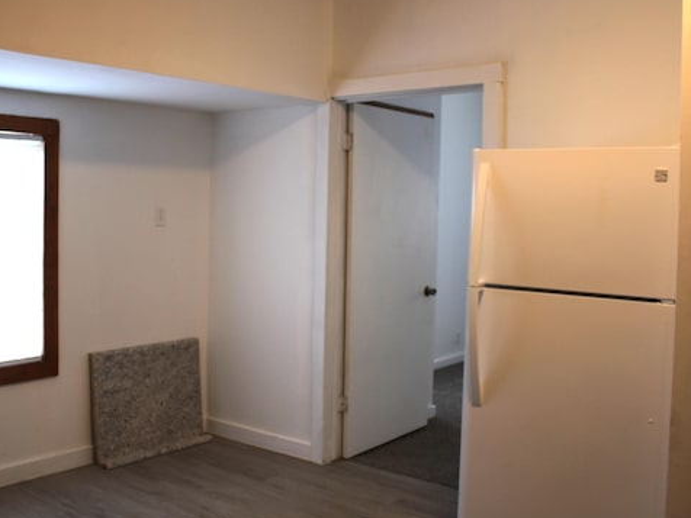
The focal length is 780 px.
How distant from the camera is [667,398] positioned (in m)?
2.50

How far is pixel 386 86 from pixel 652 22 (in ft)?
4.17

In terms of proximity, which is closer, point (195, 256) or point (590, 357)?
point (590, 357)

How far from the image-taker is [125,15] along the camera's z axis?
3.12 meters

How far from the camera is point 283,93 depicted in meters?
3.89

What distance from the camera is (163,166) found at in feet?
14.3

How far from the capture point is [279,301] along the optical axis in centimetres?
437

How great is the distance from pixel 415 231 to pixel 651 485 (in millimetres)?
2427

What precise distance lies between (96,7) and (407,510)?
2566 mm

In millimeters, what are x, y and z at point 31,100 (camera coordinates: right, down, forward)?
(-1538, -775, 3732)

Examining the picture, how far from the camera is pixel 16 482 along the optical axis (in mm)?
3760

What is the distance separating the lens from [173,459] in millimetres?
4217

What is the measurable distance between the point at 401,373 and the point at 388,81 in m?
1.75

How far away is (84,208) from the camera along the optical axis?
4.00 m

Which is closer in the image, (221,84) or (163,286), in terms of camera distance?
(221,84)

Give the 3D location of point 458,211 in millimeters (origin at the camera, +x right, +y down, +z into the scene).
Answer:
(972, -416, 6844)

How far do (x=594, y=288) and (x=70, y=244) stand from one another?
8.51ft

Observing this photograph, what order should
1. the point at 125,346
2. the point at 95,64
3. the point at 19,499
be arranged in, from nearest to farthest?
the point at 95,64, the point at 19,499, the point at 125,346

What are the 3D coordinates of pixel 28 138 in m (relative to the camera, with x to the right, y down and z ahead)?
(-1.56, -0.59, 3.76)

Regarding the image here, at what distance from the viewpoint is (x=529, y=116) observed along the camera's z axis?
3.41m

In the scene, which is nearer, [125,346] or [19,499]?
[19,499]

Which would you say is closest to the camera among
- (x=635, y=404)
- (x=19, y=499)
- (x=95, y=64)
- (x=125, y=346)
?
(x=635, y=404)

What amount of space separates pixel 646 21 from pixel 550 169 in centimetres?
91
